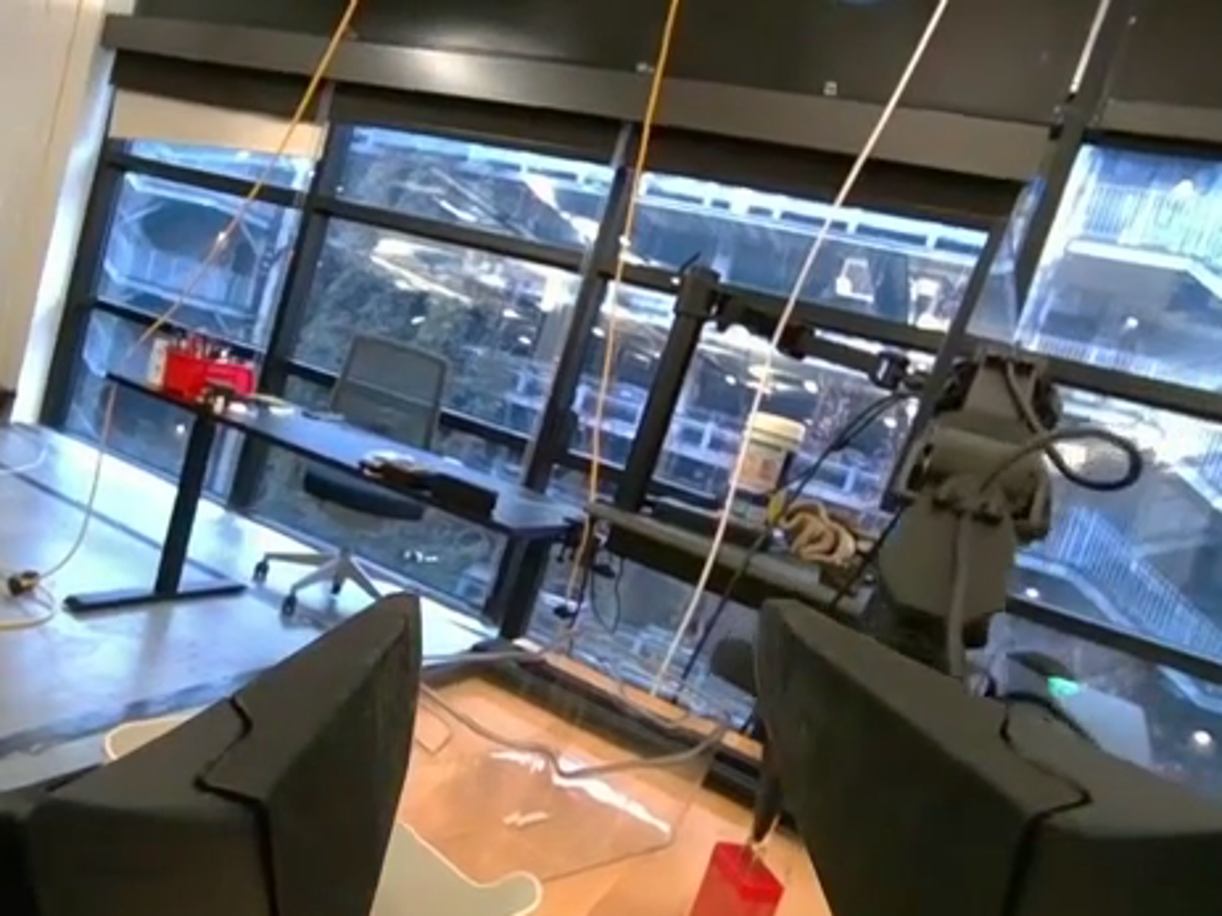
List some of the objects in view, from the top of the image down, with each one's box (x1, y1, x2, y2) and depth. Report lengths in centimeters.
black office chair: [253, 335, 449, 615], 366.9 cm
red tool box: [158, 346, 256, 401], 259.7 cm
black desk: [66, 375, 583, 639], 217.7 cm
white plastic bucket: [734, 412, 805, 496], 154.4 cm
clear plastic sheet: [401, 657, 723, 882], 68.2 cm

